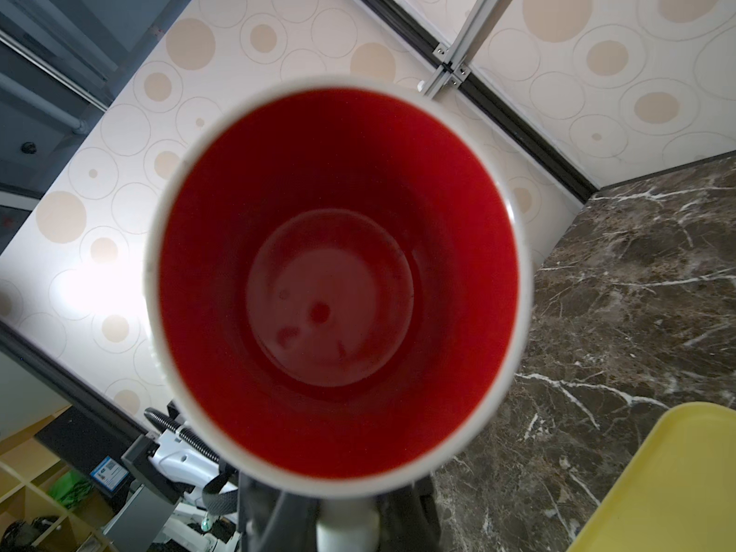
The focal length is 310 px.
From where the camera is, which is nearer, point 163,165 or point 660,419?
point 660,419

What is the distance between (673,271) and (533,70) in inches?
16.37

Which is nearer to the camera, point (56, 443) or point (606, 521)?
point (606, 521)

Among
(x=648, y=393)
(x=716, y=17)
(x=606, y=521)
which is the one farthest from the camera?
(x=716, y=17)

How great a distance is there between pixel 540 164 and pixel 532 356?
441 millimetres

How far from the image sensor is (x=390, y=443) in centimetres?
7.2

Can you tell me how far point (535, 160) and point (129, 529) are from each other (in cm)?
134.9

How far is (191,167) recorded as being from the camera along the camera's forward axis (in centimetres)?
6.5

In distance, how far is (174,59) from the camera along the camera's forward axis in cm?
64.9

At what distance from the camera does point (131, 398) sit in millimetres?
660

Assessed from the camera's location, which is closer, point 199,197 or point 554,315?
point 199,197

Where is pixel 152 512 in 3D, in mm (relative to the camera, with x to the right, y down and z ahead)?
(-583, 597, 811)

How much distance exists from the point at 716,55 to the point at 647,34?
0.276 ft

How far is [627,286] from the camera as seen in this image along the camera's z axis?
0.48 m

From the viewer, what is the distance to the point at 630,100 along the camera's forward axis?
1.793 feet

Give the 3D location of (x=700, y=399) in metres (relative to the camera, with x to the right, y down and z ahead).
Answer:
(0.325, 0.113, 0.327)

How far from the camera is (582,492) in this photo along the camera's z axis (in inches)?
14.09

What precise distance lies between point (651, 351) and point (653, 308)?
0.209 feet

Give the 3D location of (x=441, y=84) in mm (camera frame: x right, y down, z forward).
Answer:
(161, -401, 701)

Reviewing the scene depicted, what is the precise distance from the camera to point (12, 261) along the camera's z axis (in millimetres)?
618

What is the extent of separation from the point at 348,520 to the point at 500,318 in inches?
2.31

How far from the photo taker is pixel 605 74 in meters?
0.54

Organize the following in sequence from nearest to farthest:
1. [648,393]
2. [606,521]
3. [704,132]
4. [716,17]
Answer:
[606,521] → [648,393] → [716,17] → [704,132]
